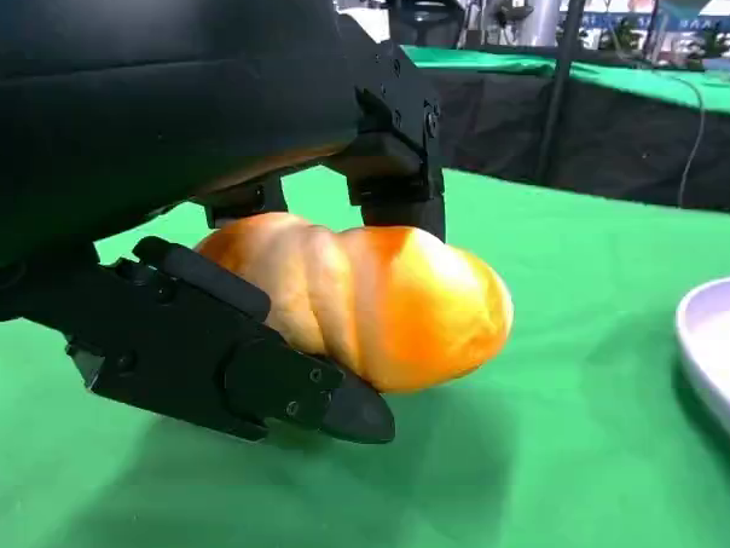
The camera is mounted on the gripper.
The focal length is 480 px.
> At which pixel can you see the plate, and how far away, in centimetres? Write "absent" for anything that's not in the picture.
(714, 351), 21.1 cm
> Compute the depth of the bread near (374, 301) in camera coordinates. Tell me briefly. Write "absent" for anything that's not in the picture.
The scene depth at the bread near (374, 301) is 11.7 cm.
